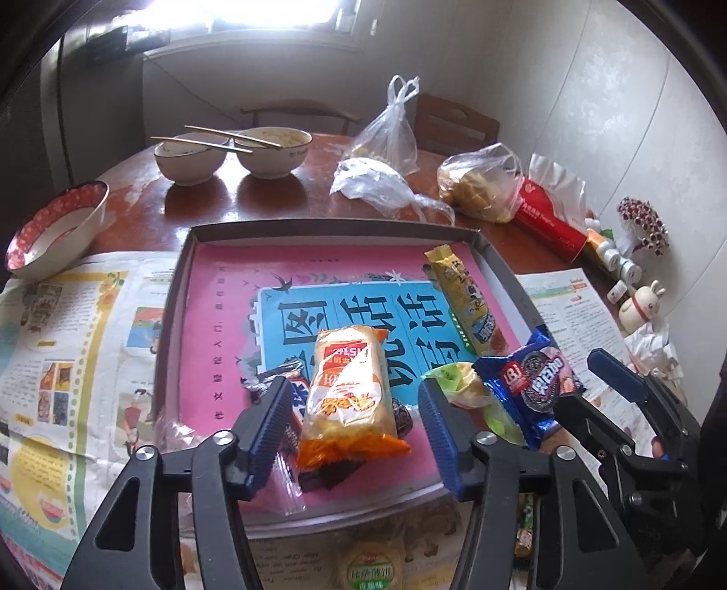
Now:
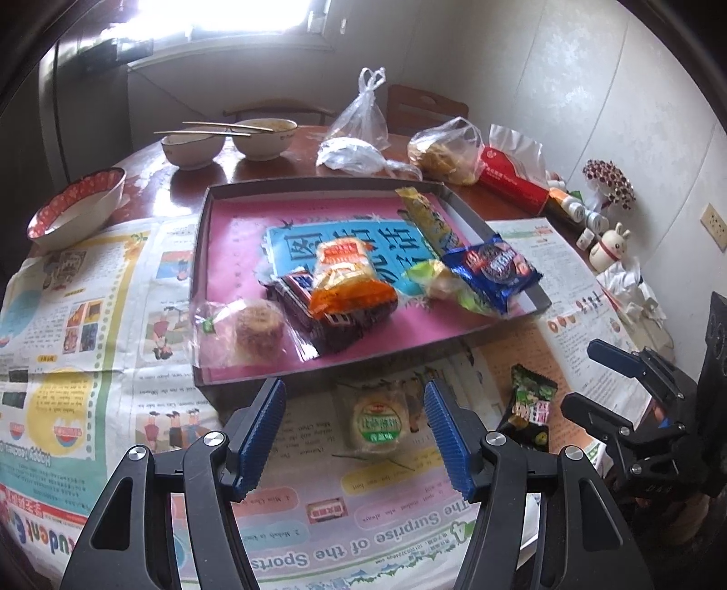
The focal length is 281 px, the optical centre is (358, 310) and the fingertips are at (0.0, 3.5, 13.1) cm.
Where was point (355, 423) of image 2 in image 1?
[343, 572]
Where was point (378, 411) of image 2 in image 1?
[370, 561]
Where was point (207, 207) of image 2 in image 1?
[187, 253]
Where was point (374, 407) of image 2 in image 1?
[367, 557]
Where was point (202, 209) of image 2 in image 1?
[180, 256]
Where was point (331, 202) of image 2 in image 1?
[342, 251]
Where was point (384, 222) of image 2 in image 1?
[405, 284]
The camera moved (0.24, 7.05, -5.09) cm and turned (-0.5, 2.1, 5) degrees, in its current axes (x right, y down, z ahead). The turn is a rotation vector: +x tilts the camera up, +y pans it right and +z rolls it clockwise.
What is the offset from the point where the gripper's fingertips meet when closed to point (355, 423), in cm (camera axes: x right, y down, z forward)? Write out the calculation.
In image 1: (343, 572)
Lens distortion: too large to triangulate
Depth by eye ≈ 14.9 cm
Right of the camera ≈ -0.2 cm
Down from the camera ≈ 6.3 cm
From the fingertips = (right, down, depth) - fingertips = (-0.2, 6.3, 14.9) - (0.0, 3.5, 13.1) = (-0.2, 2.8, 1.8) cm
Would the fingertips close on that exact spot? no
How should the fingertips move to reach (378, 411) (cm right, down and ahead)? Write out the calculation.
In image 1: (370, 561)
Lens distortion: too large to triangulate
Depth by eye ≈ 15.6 cm
Right of the camera ≈ 1.2 cm
Down from the camera ≈ 5.9 cm
From the fingertips = (right, down, depth) - fingertips = (1.2, 5.9, 15.6) - (0.0, 3.5, 13.1) = (1.2, 2.4, 2.5) cm
Would the fingertips close on that exact spot? no
